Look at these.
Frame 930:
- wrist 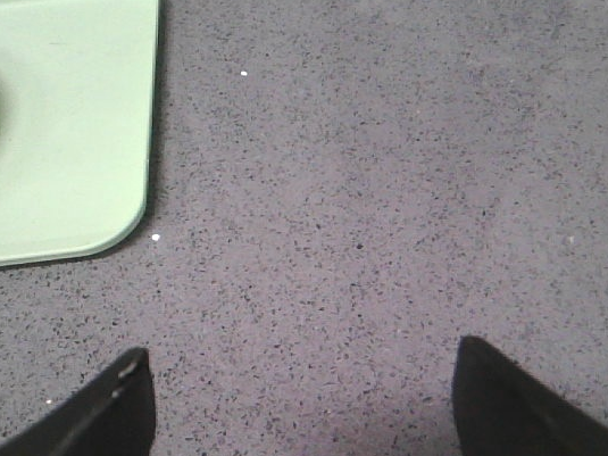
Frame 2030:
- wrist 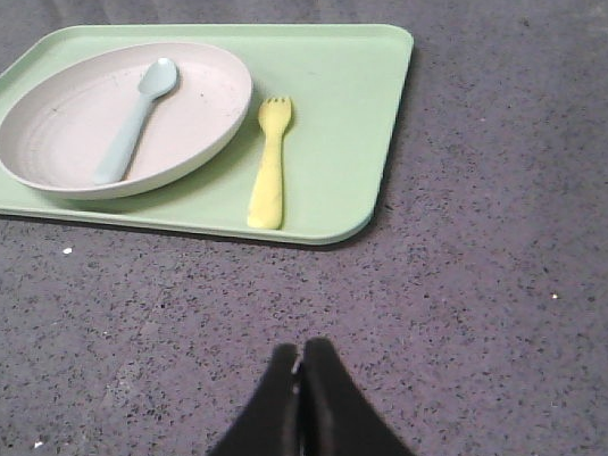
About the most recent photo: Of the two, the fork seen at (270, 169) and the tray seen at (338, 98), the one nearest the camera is the fork.
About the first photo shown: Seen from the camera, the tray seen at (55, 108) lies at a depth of 15.4 inches.
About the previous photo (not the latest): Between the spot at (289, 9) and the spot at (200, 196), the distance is 7.4 inches.
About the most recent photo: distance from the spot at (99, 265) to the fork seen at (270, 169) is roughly 5.1 inches
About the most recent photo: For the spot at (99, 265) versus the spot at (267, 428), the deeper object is the spot at (99, 265).
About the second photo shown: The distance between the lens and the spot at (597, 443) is 9.6 inches.
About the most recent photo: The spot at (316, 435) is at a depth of 3.3 inches.
